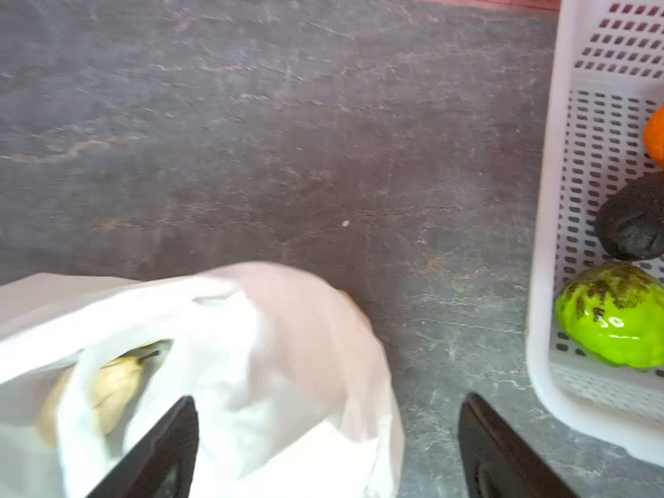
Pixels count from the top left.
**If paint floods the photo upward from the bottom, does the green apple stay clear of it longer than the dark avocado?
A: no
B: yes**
A

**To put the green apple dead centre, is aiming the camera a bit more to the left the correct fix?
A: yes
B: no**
B

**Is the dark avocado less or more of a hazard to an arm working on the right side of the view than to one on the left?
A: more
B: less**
A

